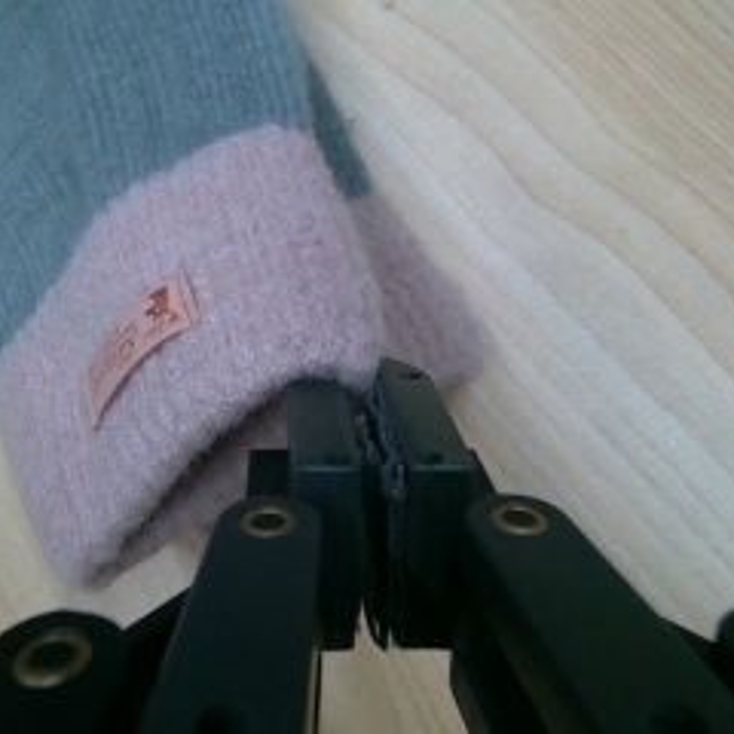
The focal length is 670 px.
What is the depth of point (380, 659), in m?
0.15
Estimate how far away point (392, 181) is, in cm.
17.4
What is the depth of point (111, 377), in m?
0.14
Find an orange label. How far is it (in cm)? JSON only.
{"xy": [163, 316], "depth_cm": 13.5}
